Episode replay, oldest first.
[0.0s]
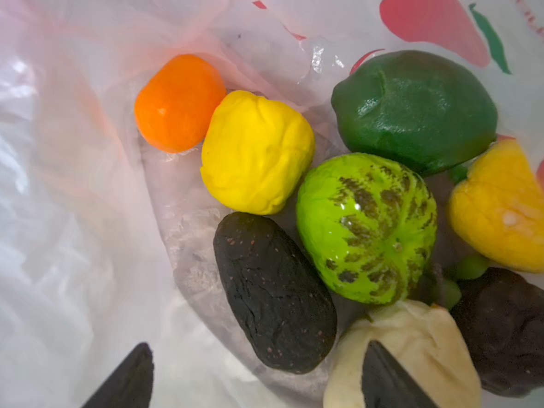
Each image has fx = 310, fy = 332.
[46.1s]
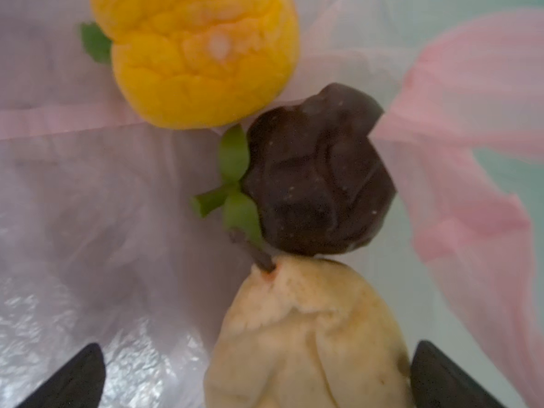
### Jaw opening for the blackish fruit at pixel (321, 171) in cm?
4.7 cm

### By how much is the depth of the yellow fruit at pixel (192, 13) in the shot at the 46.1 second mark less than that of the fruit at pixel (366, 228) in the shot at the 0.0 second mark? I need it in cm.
5.7 cm

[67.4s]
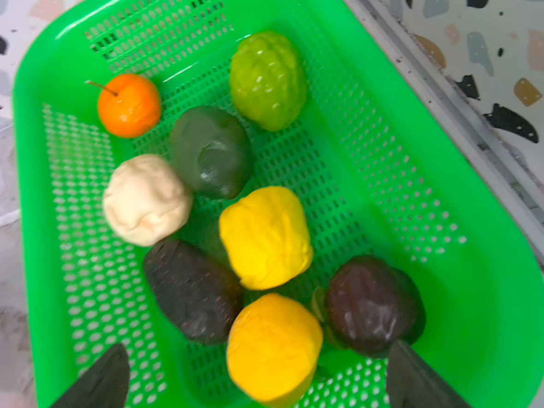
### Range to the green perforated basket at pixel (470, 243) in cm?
16.1 cm

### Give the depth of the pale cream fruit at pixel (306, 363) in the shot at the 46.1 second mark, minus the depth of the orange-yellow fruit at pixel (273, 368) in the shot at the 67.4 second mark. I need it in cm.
-9.9 cm

